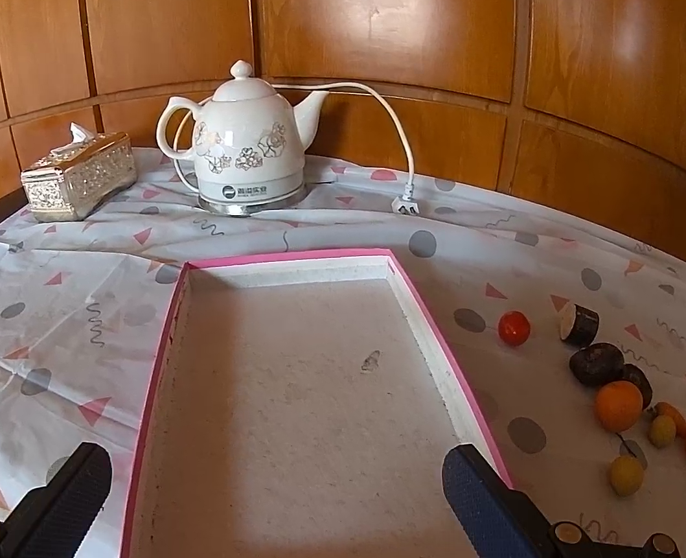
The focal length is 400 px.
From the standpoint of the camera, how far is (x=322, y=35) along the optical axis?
50.6 cm

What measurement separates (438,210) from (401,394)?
1.109ft

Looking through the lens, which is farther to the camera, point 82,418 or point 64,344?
point 64,344

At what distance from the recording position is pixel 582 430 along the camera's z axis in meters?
0.238

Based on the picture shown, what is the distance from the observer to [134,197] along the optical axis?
0.551 m

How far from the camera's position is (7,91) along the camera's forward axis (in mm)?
664

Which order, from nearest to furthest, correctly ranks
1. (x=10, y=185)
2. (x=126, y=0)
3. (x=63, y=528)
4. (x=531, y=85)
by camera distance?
(x=63, y=528), (x=531, y=85), (x=126, y=0), (x=10, y=185)

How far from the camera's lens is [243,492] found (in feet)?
0.606

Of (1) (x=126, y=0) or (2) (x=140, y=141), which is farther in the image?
(2) (x=140, y=141)

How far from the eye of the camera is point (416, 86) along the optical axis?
518mm

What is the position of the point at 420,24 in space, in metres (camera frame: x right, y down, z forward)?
(0.121, -0.351, 0.463)

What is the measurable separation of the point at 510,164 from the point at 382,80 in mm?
217

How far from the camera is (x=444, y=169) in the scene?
565 mm

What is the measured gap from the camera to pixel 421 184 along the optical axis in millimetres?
556

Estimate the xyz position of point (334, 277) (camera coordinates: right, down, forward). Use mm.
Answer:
(-8, -2, 360)

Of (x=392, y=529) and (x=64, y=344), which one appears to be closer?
(x=392, y=529)

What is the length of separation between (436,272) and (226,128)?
0.293 metres

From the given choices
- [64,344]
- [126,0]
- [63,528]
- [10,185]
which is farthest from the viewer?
[10,185]

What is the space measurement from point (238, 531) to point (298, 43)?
0.598 metres

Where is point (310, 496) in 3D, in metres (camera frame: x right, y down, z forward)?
(-0.014, 0.114, 0.187)

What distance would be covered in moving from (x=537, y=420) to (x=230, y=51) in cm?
63.2

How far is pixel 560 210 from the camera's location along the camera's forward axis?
53.6cm

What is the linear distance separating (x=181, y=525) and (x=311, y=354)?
0.493ft
